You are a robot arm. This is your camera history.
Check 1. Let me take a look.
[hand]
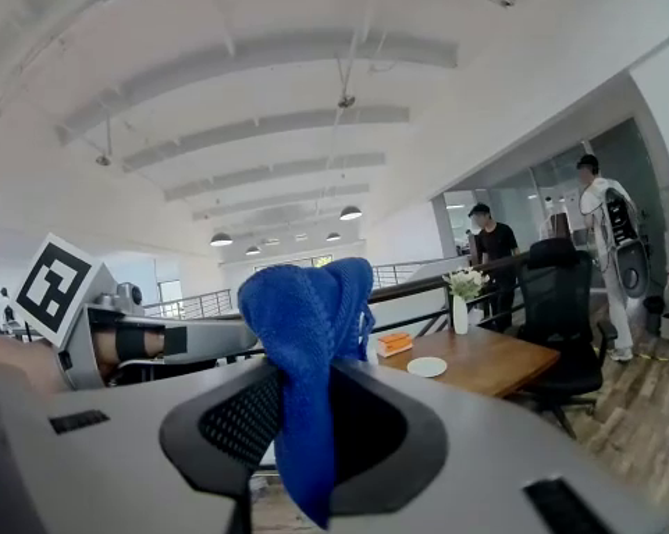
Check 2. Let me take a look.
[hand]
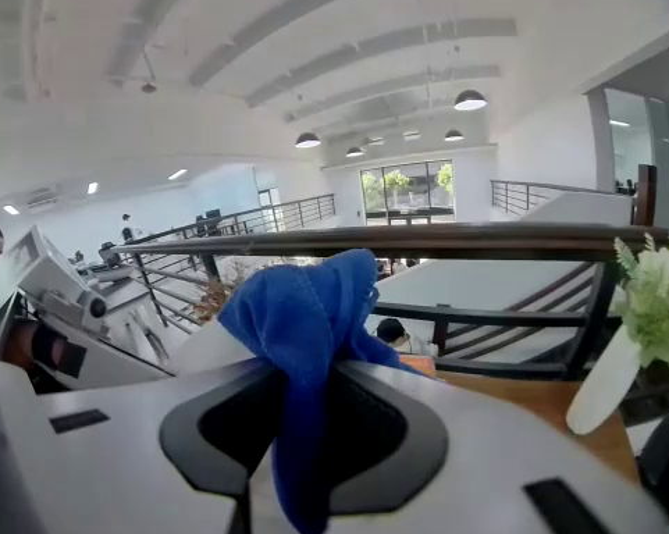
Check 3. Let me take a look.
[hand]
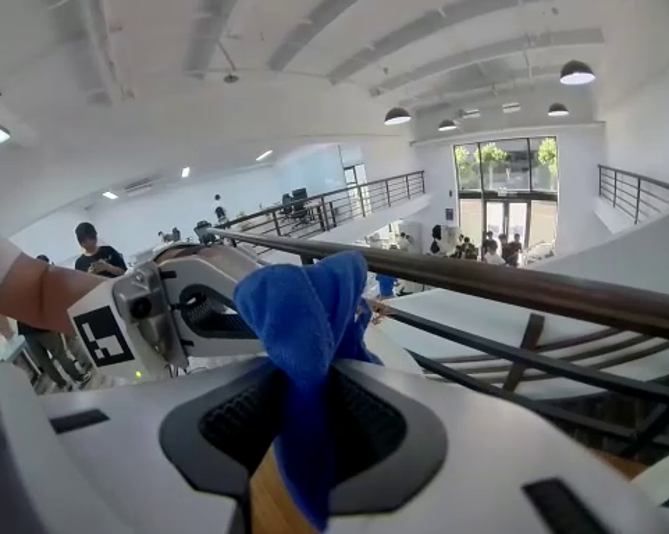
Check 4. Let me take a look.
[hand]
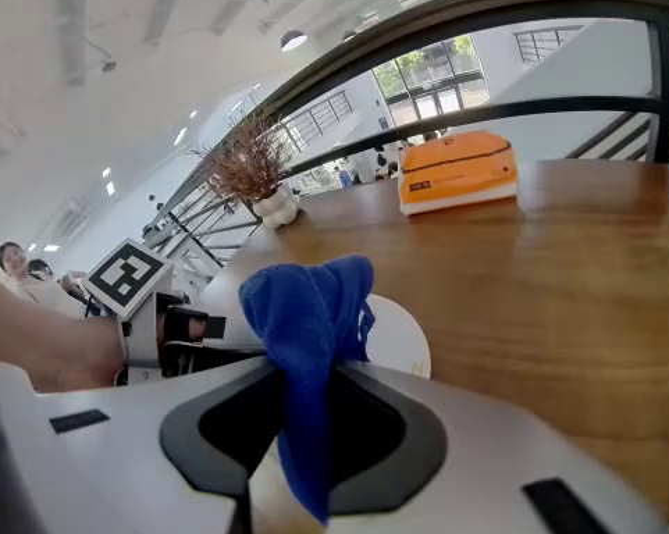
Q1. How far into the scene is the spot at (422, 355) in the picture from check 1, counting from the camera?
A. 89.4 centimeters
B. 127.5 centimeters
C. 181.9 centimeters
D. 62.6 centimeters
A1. A

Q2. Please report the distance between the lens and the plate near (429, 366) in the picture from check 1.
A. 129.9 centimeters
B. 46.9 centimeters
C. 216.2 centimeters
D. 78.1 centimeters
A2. D

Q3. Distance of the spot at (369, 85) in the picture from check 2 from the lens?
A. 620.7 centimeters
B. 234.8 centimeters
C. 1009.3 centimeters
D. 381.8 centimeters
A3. D

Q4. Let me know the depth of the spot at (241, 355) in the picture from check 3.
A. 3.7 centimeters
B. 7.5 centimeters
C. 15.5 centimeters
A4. C

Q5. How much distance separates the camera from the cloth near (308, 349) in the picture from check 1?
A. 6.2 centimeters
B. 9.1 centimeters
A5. B

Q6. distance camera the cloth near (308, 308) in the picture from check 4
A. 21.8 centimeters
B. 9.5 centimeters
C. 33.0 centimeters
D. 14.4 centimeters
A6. B

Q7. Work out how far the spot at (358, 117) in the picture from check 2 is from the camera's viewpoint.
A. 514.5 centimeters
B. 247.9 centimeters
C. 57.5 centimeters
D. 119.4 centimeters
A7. A

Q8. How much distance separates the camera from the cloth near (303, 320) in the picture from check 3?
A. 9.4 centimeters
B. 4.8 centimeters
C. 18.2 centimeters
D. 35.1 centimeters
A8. A

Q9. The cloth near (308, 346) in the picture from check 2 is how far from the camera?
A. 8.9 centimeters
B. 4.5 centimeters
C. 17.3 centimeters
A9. A

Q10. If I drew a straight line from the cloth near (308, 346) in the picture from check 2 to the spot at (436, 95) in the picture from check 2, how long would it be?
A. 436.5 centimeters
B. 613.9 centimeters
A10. B

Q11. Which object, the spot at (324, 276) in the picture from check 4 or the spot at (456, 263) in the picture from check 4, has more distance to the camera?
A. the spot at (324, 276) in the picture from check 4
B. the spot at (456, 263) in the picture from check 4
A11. B

